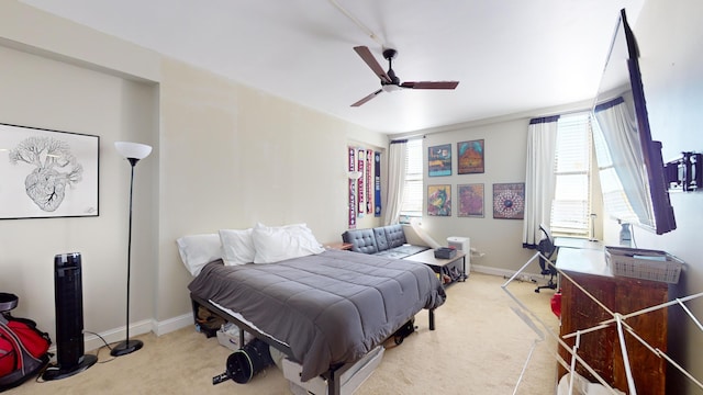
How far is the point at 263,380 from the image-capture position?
2119 mm

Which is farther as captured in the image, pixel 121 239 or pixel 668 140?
pixel 121 239

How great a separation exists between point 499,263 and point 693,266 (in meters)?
3.79

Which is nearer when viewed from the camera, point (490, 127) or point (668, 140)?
point (668, 140)

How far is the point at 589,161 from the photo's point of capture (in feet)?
13.4

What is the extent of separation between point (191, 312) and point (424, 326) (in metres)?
2.49

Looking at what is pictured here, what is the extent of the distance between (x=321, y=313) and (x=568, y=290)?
4.80 ft

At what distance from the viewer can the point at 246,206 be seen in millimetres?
3566

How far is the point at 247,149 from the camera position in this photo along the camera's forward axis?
3.56m

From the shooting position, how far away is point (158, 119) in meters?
2.84

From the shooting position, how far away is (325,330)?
5.57ft

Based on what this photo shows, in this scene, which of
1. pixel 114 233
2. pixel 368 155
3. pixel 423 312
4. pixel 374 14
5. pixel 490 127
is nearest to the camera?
pixel 374 14

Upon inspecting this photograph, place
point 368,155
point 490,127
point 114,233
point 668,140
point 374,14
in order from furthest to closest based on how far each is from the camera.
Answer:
point 368,155
point 490,127
point 114,233
point 374,14
point 668,140

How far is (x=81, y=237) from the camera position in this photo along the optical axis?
2.53 meters

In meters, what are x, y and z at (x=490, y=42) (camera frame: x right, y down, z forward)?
(1.25, -1.39, 2.54)

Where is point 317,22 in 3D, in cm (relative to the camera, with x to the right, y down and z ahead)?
(-27, -140, 226)

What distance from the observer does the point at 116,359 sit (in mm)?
2379

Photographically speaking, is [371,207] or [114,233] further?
[371,207]

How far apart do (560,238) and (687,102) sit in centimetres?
326

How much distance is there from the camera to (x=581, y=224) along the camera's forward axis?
4.12m

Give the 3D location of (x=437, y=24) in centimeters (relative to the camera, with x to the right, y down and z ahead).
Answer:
(70, -140, 230)

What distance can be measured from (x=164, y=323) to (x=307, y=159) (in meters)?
2.67

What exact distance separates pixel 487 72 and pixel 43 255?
455cm
